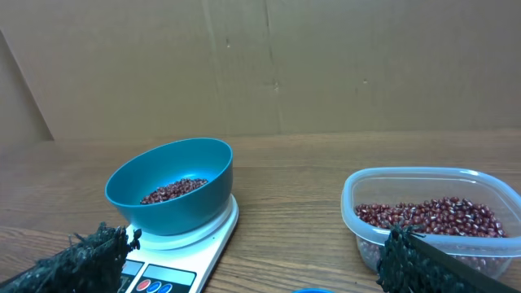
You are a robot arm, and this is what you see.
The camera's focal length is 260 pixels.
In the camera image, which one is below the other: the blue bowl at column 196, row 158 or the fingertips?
the fingertips
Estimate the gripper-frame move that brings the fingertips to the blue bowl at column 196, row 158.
4.0 inches to the left, 5.0 inches down and 12.2 inches forward
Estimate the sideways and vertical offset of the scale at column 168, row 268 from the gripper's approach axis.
4.1 inches to the left and 7.2 inches down
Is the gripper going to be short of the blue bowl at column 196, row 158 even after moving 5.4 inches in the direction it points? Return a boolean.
true
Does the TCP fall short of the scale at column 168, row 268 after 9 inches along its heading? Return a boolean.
false
